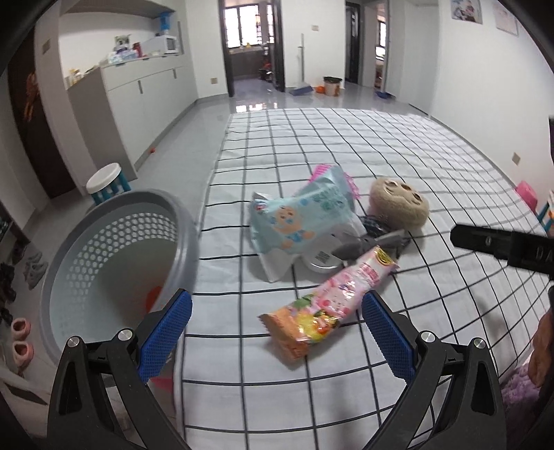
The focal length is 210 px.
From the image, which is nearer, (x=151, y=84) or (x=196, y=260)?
(x=196, y=260)

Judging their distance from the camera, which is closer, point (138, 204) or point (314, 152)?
point (138, 204)

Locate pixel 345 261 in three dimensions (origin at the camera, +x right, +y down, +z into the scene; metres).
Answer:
(0.060, 0.026, 0.179)

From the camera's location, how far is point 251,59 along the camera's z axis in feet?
10.915

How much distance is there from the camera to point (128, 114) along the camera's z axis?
1.014m

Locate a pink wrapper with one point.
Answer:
(319, 171)

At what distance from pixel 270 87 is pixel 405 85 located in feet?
7.545

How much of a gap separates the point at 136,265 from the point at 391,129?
0.644 meters

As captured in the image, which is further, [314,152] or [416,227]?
[314,152]

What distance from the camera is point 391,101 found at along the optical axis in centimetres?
254.8

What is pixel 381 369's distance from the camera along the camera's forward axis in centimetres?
12.2

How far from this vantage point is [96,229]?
253mm

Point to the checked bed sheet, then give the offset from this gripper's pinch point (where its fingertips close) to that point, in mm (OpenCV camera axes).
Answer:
(346, 155), offset (116, -163, 198)

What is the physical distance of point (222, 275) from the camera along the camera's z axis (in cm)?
18.7

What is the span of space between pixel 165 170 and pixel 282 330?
1426 millimetres

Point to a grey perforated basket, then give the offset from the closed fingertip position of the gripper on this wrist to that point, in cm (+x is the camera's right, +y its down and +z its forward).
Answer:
(114, 255), offset (-28.8, 0.8, 16.2)

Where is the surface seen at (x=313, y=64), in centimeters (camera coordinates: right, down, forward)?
(51.2, -238.1, 229.6)

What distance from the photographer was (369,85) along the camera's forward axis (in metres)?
3.523

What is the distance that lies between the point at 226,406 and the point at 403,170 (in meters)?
0.385

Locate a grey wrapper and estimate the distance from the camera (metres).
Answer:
[366,243], 0.183 metres

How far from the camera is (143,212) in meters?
0.275
